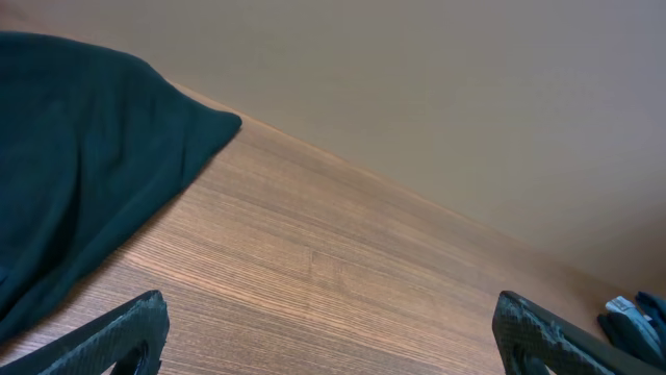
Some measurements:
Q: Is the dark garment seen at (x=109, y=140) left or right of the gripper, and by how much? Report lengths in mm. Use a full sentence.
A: The sideways correction needed to align the end effector with the dark garment seen at (x=109, y=140) is 227 millimetres to the left.
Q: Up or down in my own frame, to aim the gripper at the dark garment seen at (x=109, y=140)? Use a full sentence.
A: To aim directly at the dark garment seen at (x=109, y=140), the end effector must shift, in its own frame, down.
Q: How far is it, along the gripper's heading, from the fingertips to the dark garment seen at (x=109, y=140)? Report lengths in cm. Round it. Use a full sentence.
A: The approach depth from the fingertips to the dark garment seen at (x=109, y=140) is about 25 centimetres.
